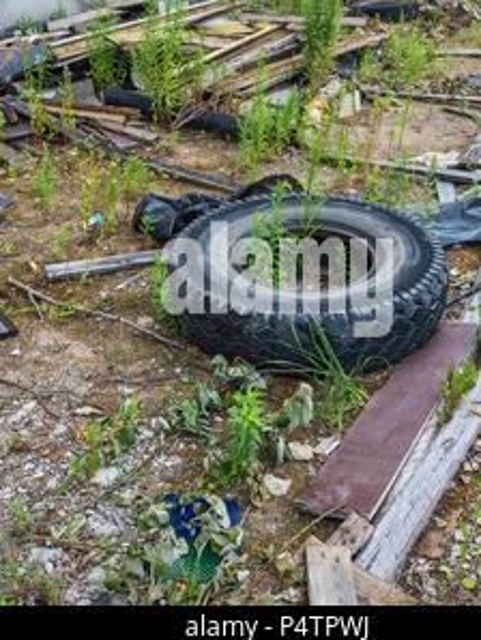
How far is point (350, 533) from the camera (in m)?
2.49
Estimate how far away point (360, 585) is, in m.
2.28
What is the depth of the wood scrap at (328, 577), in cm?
232.6
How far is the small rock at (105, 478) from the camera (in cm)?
283.0
